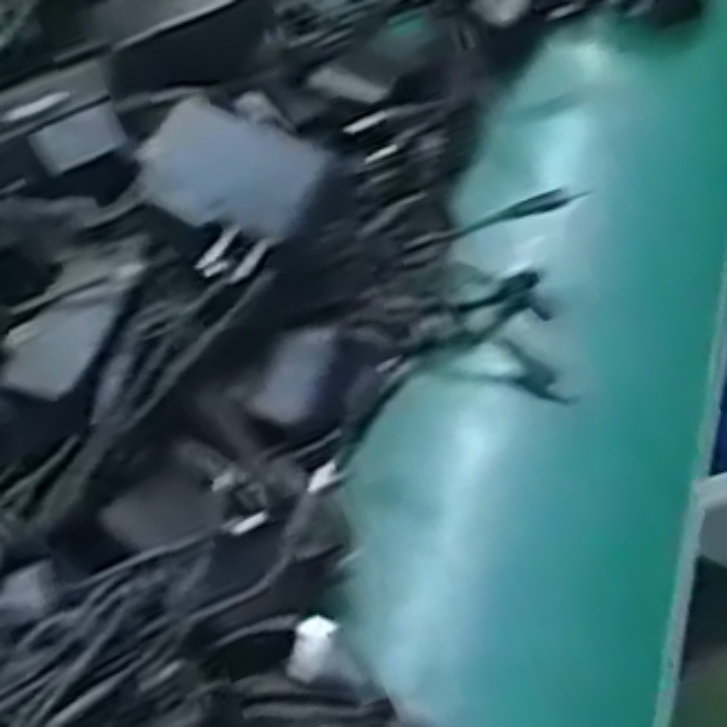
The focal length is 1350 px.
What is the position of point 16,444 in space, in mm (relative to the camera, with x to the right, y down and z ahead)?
(-113, 26, 448)

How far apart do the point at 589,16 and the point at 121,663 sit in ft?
1.41

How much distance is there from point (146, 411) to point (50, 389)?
3.3 centimetres

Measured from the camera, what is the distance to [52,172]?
0.55m

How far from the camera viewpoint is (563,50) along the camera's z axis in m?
0.69

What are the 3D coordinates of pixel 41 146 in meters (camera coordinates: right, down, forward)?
(-0.129, -0.087, 0.543)

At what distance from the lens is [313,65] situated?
60.4 centimetres

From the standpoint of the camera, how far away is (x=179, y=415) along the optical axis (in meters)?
0.48

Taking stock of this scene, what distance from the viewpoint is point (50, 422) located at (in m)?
0.45

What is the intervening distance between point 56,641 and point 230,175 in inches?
7.66

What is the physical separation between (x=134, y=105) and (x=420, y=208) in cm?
12.8

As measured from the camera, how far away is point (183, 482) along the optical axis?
1.550 feet

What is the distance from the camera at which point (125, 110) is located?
54.7 centimetres

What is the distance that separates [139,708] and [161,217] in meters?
0.21

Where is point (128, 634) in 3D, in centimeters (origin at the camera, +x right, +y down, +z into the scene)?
(-6.8, 7.8, 40.1)

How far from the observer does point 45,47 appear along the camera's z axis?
2.015 feet

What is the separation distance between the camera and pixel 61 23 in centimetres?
61.7

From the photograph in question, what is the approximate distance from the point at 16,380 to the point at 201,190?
0.10 m
